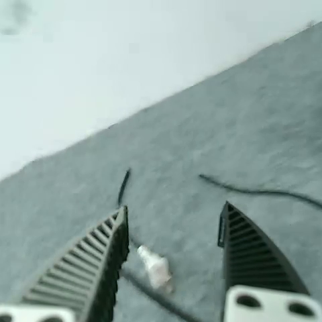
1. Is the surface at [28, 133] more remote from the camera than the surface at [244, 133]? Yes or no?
yes
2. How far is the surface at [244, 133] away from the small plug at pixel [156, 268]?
7.7 inches
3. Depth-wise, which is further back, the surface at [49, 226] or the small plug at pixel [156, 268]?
the surface at [49, 226]
